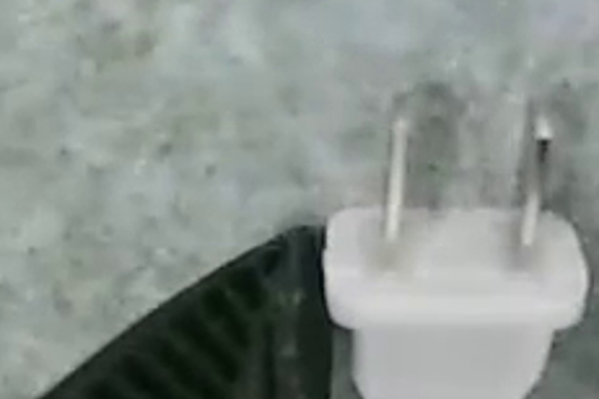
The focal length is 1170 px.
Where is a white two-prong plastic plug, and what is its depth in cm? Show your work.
Position in the image: (457, 278)
Edges: (328, 300), (523, 398)
Apparent span = sqrt((523 - 328)**2 + (398 - 300)**2) = 218 px
Real span ~ 2.1 cm
Distance from the camera = focal length * real span / apparent span = 1170 * 2.1 / 218 = 11.3 cm
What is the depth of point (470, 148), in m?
0.113
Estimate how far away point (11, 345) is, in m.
0.120
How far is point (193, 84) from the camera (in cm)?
10.9
